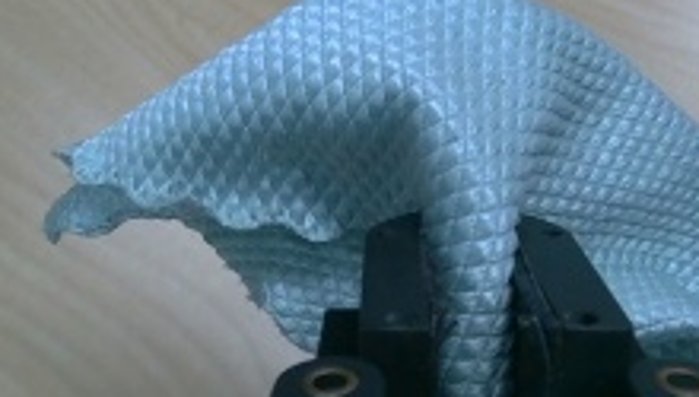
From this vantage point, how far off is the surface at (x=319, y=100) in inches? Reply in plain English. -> The distance between the camera and the surface at (x=319, y=100) comes out to 3.7 inches.
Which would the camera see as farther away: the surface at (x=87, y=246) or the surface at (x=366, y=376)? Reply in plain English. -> Of the surface at (x=87, y=246) and the surface at (x=366, y=376), the camera is farther from the surface at (x=87, y=246).
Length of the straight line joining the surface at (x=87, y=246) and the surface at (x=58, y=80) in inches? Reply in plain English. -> The surface at (x=87, y=246) and the surface at (x=58, y=80) sit about 3.2 inches from each other.
